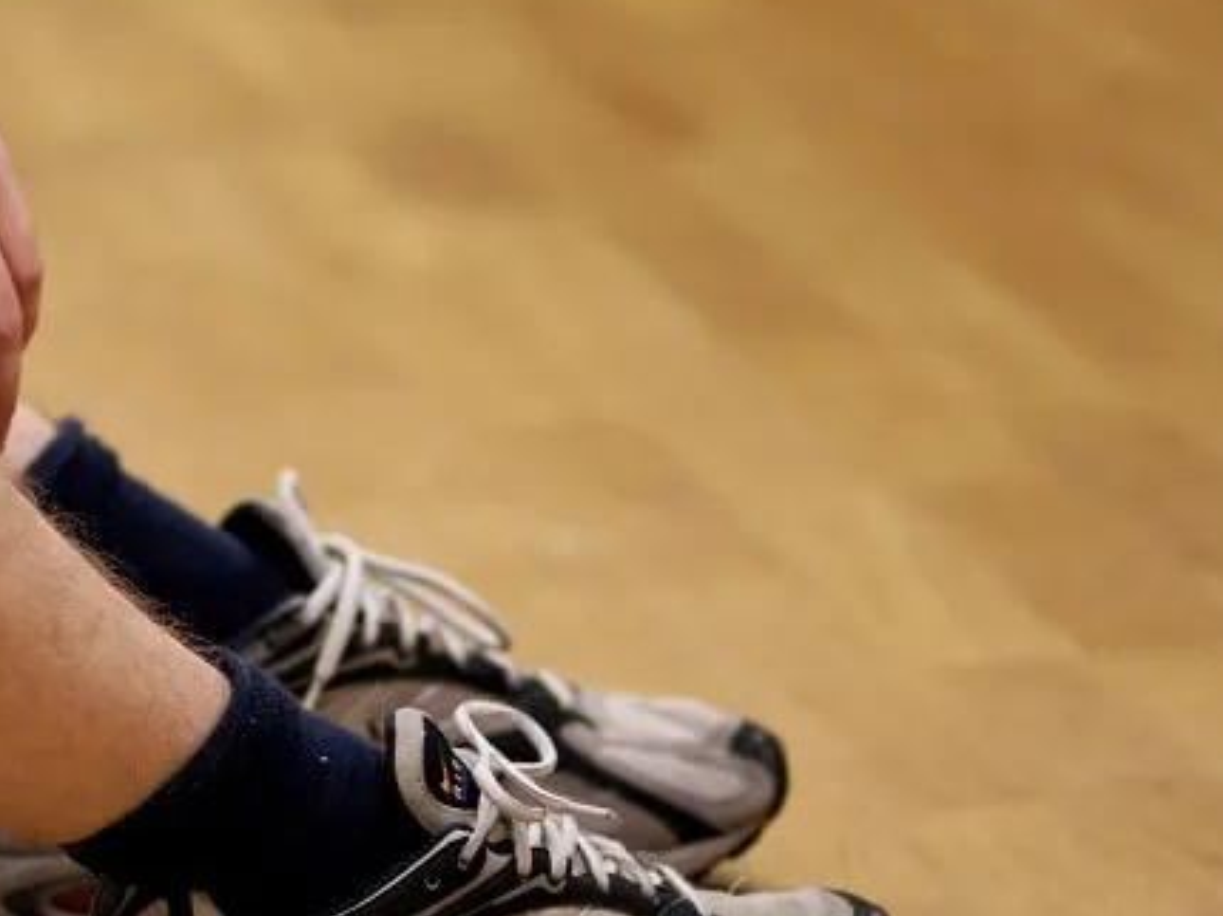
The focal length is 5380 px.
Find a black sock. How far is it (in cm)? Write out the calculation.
Position in the image: (265, 815)
Endpoints: (69, 846), (399, 795)
Size in the image = √((399 − 69)² + (846 − 795)²) = 334 px
Real size ≈ 11.4 cm
Distance = focal length × real size / size in the image = 5380 × 11.4 / 334 = 183.6 cm
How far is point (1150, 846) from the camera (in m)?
2.17
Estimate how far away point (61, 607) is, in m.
1.75
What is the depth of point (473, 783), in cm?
187.7
